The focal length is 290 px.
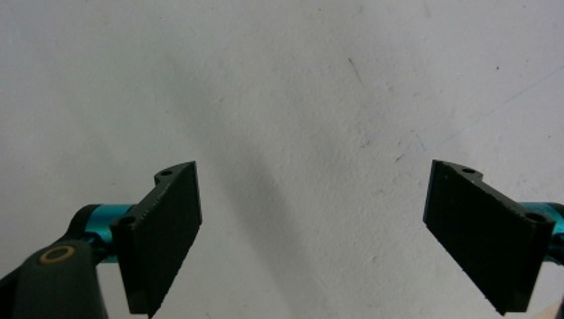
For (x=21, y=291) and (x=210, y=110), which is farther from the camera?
(x=210, y=110)

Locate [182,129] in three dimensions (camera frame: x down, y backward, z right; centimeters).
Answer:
(-1.5, -15.0, -5.1)

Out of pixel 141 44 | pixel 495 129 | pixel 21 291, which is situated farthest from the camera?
pixel 495 129

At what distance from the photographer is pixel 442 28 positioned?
0.518ft

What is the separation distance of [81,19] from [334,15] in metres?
0.127

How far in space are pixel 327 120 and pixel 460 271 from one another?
0.394 ft

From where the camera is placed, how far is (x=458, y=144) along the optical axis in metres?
0.164

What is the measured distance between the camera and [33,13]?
0.139 metres

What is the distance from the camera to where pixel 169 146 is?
15.0 cm

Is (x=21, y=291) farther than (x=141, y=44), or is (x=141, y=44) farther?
(x=141, y=44)

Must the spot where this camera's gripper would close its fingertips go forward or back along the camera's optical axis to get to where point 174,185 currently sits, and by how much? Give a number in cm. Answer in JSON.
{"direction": "back", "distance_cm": 3.0}

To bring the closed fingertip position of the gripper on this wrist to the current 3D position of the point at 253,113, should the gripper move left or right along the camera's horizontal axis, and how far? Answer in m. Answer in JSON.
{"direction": "left", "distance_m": 0.024}

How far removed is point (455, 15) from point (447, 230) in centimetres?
13.0

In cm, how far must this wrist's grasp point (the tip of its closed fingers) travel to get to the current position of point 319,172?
4.8

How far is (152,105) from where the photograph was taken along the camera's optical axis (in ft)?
0.484

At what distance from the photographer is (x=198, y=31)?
14.7 cm

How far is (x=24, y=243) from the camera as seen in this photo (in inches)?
5.78

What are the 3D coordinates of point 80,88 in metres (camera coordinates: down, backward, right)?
(-0.035, -0.143, -0.101)

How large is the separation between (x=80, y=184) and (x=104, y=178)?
0.040ft

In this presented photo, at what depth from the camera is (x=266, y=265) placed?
0.526ft

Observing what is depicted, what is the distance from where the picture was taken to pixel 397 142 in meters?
0.161

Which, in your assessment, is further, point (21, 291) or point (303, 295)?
point (303, 295)

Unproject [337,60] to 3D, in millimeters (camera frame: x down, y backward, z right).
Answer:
(-53, -155, 30)

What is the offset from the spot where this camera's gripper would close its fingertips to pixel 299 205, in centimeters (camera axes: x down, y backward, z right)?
(1.9, -4.7, 0.1)

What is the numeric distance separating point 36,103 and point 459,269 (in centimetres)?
24.6

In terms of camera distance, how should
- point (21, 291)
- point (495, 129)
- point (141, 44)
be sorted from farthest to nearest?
point (495, 129)
point (141, 44)
point (21, 291)

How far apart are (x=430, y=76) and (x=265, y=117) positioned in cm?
9.5
